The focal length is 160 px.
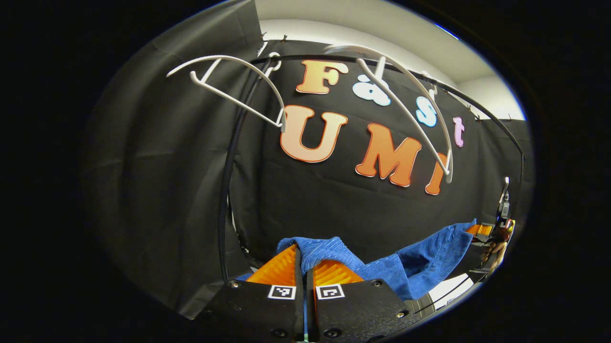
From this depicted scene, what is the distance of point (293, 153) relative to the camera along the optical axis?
75.5 centimetres

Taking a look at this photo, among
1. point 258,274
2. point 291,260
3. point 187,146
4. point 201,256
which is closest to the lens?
point 258,274

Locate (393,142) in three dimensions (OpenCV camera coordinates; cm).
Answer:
(46.5, -19.6, 68.8)

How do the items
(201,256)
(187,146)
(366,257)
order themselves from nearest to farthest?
(187,146)
(201,256)
(366,257)

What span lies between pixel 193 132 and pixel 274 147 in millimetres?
427

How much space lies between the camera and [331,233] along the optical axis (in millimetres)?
795

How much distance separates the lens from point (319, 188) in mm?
776

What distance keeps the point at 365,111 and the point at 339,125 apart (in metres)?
0.176

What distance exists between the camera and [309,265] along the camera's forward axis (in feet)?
0.318

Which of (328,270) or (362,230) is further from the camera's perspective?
(362,230)

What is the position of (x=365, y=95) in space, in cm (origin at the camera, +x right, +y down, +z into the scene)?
(33.3, -49.4, 68.0)

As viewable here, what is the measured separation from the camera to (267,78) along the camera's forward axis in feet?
0.857

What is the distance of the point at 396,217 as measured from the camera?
72.3 cm

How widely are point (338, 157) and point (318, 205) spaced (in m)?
0.300

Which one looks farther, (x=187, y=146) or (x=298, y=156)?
(x=298, y=156)

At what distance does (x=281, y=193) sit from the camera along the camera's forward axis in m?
0.821

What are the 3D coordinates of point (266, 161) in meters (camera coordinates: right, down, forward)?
(-0.209, -0.086, 0.811)

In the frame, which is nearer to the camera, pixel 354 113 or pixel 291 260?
pixel 291 260

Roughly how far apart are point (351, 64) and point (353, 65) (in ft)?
0.069

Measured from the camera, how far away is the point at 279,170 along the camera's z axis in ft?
2.643

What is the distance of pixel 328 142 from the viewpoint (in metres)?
0.723

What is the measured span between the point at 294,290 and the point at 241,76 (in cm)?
100.7

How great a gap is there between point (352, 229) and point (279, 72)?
1.146 m
